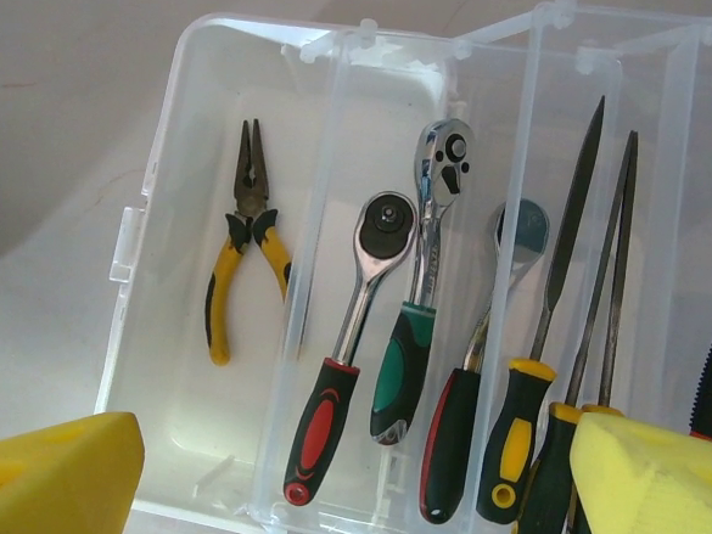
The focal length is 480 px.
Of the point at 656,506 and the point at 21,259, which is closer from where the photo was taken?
the point at 656,506

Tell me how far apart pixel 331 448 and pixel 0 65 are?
0.372m

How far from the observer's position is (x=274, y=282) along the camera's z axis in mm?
310

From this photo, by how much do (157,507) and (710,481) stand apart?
0.782ft

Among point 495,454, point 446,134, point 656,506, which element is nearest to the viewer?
point 656,506

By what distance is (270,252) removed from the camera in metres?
0.305

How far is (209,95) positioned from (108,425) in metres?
0.258

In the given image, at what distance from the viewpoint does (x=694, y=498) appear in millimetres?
63

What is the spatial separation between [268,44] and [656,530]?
28.5cm

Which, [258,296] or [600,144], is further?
[258,296]

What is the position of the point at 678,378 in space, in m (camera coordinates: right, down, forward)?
(0.192, 0.067, 0.285)

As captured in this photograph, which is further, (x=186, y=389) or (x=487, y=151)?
(x=186, y=389)

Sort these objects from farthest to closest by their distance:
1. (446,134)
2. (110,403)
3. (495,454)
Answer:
(110,403) → (446,134) → (495,454)

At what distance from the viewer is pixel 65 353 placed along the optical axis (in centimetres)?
32.1

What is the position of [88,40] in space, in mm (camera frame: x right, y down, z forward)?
(-198, -168, 348)

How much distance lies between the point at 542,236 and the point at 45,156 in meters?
0.339

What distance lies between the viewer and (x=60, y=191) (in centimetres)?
33.6

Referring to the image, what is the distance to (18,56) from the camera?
35.1 centimetres

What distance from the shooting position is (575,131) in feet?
0.689

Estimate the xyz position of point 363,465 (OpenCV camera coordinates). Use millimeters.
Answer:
(4, 122, 293)

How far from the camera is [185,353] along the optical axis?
1.024 feet

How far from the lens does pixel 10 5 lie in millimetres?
357

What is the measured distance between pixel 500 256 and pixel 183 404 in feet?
0.729
